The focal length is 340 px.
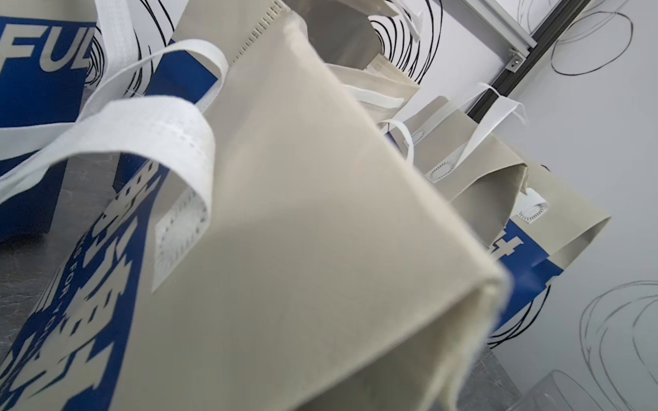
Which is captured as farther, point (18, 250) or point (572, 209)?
point (572, 209)

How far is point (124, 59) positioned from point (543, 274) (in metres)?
0.51

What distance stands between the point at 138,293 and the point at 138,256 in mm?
17

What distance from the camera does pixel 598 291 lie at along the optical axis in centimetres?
59.9

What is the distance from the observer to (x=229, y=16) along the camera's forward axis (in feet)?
0.75

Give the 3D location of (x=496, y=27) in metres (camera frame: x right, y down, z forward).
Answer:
(0.308, -0.314, 0.669)

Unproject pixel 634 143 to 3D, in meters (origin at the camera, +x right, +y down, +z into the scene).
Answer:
(0.481, -0.095, 0.609)

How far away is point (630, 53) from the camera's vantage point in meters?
0.64

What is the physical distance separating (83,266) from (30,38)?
122mm

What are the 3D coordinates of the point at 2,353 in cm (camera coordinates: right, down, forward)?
(-22.1, 9.4, 20.1)

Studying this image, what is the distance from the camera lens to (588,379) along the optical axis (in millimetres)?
583

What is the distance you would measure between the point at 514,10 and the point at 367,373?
2.710 feet

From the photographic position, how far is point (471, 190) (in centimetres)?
34.3

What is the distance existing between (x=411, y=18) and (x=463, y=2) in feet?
0.29

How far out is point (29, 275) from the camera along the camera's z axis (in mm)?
242

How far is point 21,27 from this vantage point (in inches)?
5.94

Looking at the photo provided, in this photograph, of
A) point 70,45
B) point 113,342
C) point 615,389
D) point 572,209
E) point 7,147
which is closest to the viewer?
point 113,342

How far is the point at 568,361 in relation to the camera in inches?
23.86

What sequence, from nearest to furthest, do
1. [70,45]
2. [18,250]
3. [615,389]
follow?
[70,45]
[18,250]
[615,389]

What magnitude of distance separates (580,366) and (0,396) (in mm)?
720

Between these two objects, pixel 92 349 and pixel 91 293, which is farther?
pixel 91 293

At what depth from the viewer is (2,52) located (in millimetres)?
148

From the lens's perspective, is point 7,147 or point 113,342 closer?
point 113,342
